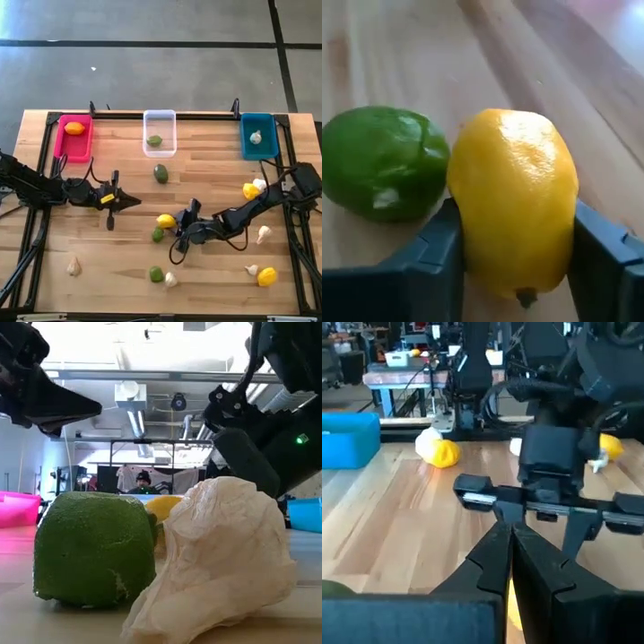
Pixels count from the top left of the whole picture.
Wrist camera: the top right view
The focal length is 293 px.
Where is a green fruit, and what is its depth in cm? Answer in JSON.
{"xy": [381, 161], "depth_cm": 10.6}
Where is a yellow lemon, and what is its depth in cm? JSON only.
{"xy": [512, 197], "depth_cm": 8.1}
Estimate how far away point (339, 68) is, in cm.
19.3
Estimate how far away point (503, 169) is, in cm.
8.4
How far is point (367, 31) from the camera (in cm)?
22.0
